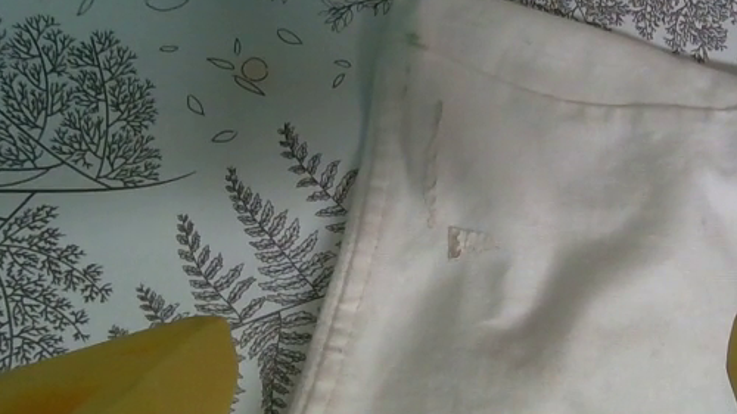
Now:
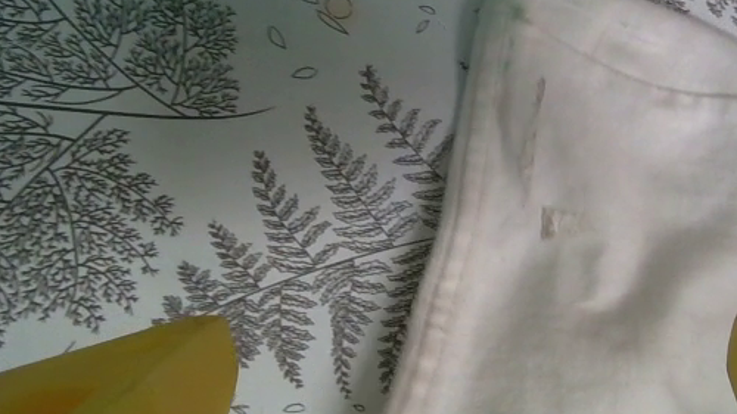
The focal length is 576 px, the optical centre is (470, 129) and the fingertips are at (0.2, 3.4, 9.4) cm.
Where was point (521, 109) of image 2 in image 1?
[421, 132]
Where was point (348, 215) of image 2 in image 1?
[272, 270]
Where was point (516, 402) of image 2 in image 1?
out of view
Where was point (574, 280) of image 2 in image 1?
[479, 298]
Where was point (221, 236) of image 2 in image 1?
[149, 299]
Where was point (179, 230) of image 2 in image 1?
[108, 296]
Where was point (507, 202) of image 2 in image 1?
[412, 224]
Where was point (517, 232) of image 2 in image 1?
[423, 253]
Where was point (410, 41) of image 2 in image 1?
[327, 96]
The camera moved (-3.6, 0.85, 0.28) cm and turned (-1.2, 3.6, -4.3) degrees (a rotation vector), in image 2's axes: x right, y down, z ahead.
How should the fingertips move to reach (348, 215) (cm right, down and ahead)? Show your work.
Same point in image 1: (272, 270)
Lens distortion: small
Without the rotation = (272, 270) rotated by (1.2, -3.6, 4.3) degrees = (222, 244)
Disparity in x = 222 - 348 = -126 px
Pixels from centre = 222 - 470 = -248 px
Depth = (focal length * move right - pixels from centre * move ahead) / disparity = (576 * (-3.6) - (-248) * 0.28) / (-126) = (-2073.6 - (-69.44)) / (-126) = -2004.16 / (-126) = 15.9 cm
Right of the camera = (x - centre x) * depth / focal length = (348 - 470) * 15.9 / 576 = -3.4 cm
Down from the camera = (y - centre y) * depth / focal length = (215 - 129) * 15.9 / 576 = 2.4 cm
From the fingertips = (right, down, depth) - fingertips = (-3.4, 2.4, 15.9) - (0.2, 3.4, 9.4) = (-3.6, -1.0, 6.5) cm
Between the fingers? no
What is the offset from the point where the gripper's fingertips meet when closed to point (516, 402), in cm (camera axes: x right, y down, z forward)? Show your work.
Same point in image 1: out of view, so can't triangulate
Depth: about 16.5 cm
Right of the camera = (x - centre x) * depth / focal length = (516 - 470) * 16.5 / 576 = 1.3 cm
Down from the camera = (y - centre y) * depth / focal length = (402 - 129) * 16.5 / 576 = 7.8 cm
From the fingertips = (right, down, depth) - fingertips = (1.3, 7.8, 16.5) - (0.2, 3.4, 9.4) = (1.1, 4.4, 7.1) cm
Between the fingers? no
